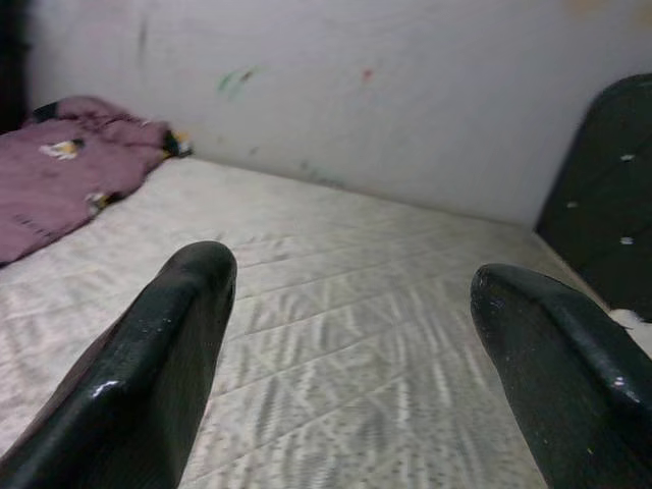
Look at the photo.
[INFO] farther from viewpoint the blanket near 61,183 vs point 145,31: point 145,31
[INFO] farther from viewpoint point 120,229 vs point 286,393: point 120,229
[INFO] farther from viewpoint point 288,273 vs point 92,161: point 92,161
[INFO] farther from viewpoint point 159,155 vs point 312,414: point 159,155
[INFO] the blanket near 61,183 → point 286,393 length: 80.4 cm
